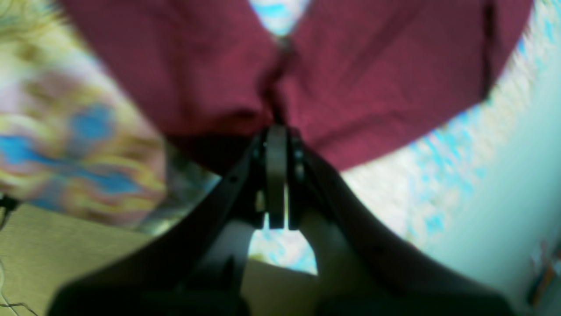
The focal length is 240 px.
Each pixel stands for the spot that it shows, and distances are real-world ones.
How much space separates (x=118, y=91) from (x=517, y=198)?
1.571 feet

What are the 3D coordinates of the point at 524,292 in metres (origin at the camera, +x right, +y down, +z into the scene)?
(0.559, 0.307, 0.537)

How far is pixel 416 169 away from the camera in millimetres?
215

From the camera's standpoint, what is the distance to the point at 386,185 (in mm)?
205

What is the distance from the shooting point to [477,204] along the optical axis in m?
0.286

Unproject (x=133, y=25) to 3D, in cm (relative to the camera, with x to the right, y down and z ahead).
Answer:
(-6.4, -5.8, 10.4)

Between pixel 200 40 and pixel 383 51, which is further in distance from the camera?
pixel 383 51

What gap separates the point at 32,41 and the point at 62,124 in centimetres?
3.3

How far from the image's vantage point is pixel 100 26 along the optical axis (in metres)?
0.099

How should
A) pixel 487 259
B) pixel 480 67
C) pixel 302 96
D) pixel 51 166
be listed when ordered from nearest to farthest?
pixel 51 166 < pixel 302 96 < pixel 480 67 < pixel 487 259

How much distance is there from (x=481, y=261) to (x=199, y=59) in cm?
46.0

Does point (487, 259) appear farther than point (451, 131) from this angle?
Yes

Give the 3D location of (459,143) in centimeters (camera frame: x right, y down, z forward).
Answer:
(17.3, -1.4, 23.1)

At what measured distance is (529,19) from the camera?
217 millimetres

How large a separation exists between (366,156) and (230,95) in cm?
10.6

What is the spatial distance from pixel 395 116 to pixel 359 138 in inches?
1.34

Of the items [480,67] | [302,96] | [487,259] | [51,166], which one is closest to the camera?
[51,166]

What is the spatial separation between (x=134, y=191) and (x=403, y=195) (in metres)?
0.211

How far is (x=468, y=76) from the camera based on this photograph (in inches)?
8.01

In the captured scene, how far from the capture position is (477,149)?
0.813 feet

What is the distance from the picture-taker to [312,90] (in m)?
0.144

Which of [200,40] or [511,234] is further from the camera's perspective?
[511,234]

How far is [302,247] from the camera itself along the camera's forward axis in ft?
0.609
